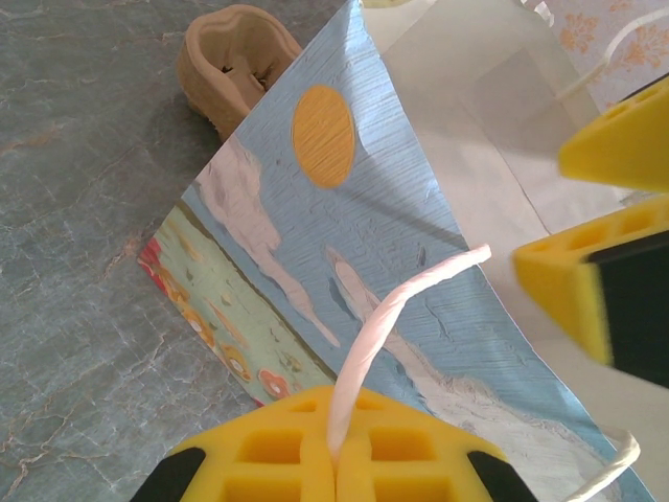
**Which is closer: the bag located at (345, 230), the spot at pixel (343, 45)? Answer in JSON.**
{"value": "spot at pixel (343, 45)"}

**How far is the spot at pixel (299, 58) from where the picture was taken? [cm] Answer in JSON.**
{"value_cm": 12.3}

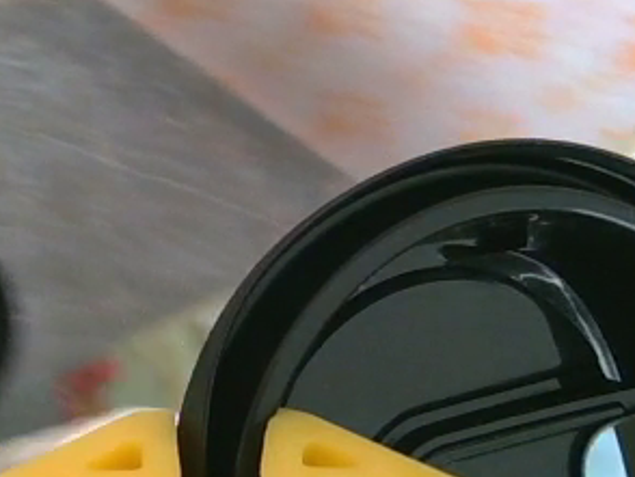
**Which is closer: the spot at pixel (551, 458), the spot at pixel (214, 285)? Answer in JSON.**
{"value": "spot at pixel (551, 458)"}

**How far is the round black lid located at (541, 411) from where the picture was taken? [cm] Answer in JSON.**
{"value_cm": 12.3}

